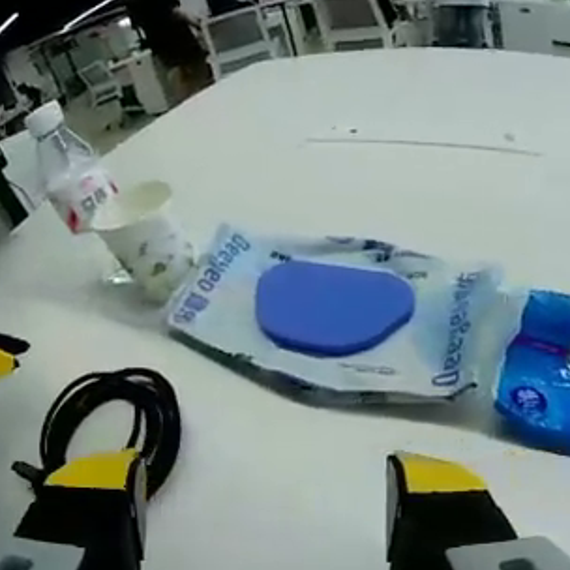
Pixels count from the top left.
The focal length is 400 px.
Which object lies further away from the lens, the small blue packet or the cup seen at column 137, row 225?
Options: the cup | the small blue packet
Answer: the cup
